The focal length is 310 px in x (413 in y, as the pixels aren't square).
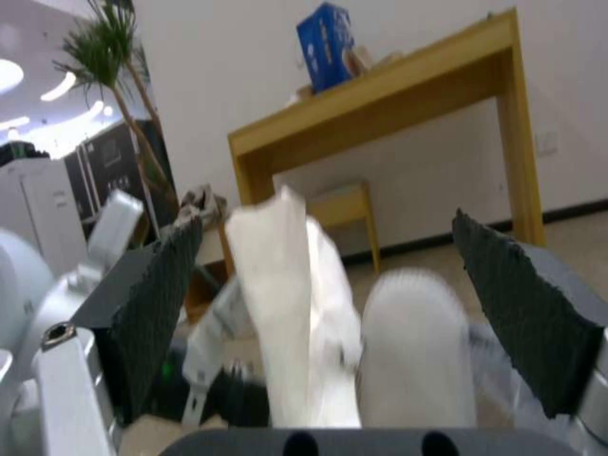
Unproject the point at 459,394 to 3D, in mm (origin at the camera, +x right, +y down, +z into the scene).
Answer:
(105, 87, 209)

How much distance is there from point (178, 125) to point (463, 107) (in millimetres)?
2019

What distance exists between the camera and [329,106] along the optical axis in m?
1.573

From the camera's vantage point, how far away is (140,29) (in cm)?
245.7

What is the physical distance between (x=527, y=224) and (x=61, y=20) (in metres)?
4.749

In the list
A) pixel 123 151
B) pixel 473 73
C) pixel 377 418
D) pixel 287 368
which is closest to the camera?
pixel 287 368

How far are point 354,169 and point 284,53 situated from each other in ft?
2.451

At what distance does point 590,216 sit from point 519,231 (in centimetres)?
36.9

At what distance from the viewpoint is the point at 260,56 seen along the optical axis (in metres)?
2.118

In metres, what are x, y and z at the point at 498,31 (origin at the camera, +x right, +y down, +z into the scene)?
(0.795, -0.600, 1.273)

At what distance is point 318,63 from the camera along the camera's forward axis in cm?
165.4

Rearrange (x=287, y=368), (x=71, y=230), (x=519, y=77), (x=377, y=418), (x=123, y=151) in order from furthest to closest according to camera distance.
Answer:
1. (x=123, y=151)
2. (x=71, y=230)
3. (x=519, y=77)
4. (x=377, y=418)
5. (x=287, y=368)

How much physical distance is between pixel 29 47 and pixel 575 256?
525.8cm

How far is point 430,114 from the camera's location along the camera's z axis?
1736mm

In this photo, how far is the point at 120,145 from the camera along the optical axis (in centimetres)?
263.7

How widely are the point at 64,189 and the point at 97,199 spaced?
77.8cm

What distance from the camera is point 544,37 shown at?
1.561 metres

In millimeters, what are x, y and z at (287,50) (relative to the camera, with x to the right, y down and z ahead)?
(-122, -872, 2048)

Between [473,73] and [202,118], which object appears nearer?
[473,73]

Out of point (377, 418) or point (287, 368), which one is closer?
point (287, 368)

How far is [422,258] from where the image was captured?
5.815 feet

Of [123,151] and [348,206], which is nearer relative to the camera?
[348,206]

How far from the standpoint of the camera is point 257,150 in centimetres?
187.7
